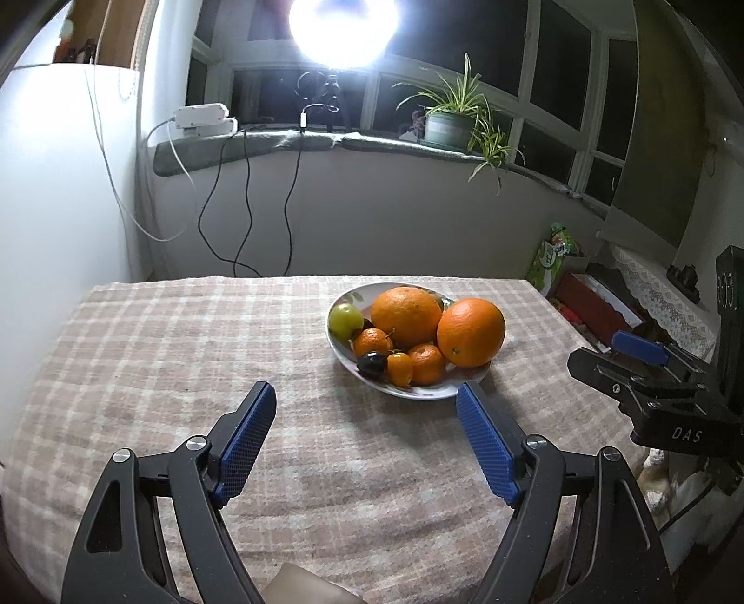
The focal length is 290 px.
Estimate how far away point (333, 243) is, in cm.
69.3
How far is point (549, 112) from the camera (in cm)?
122.2
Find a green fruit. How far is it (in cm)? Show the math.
Location: (344, 320)
Edges: (333, 335), (356, 308)
Apparent span = sqrt((356 - 333)**2 + (335 - 308)**2) = 35 px
Actual span ~ 3.4 cm
Depth = focal length * actual span / apparent span = 290 * 3.4 / 35 = 28.2 cm
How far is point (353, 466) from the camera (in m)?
0.20
